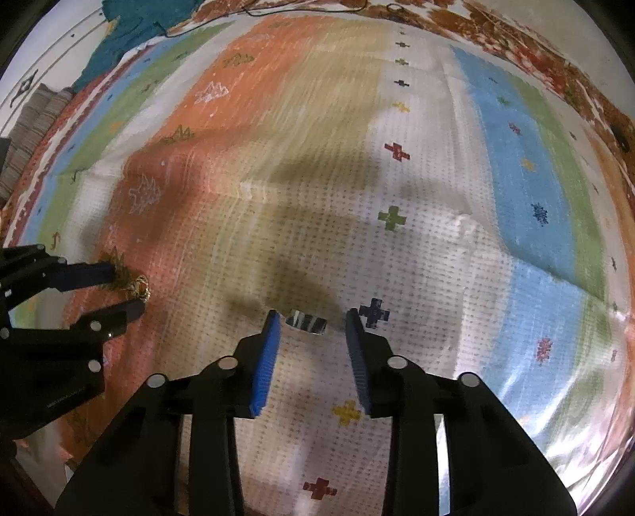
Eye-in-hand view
Which one is closer to the lens, point (395,189) or point (254,391), in this image?
point (254,391)

Ranking point (216,398) and point (489,291) by distance from the camera, which comes out farther?
point (489,291)

Nearer to camera: point (233,369), or point (216,304)?
point (233,369)

Work out how far point (326,284) is from the camera's viewpoint.
13.1 cm

